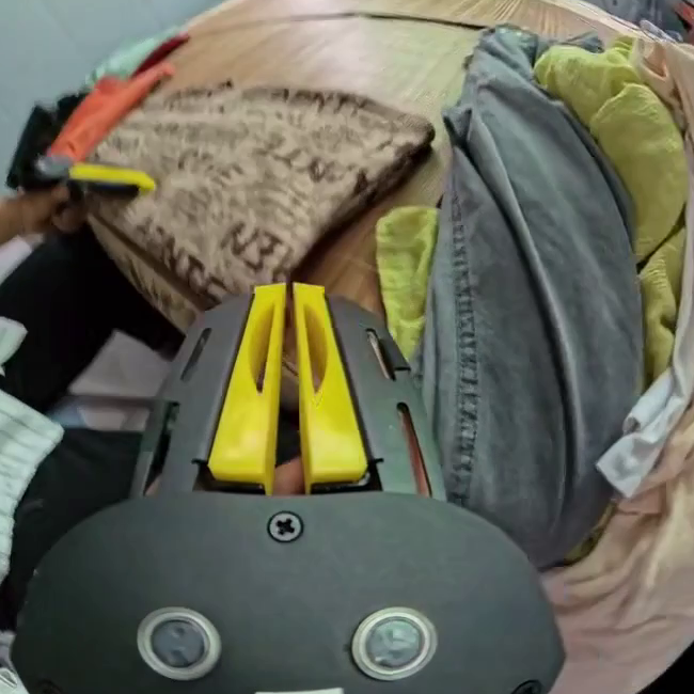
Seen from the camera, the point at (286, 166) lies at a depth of 25 cm.
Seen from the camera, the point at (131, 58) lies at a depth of 49 cm.
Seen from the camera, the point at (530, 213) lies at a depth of 16 cm.
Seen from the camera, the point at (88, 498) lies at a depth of 18 cm.
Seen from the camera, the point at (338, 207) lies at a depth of 22 cm.
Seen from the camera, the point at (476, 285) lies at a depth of 17 cm.
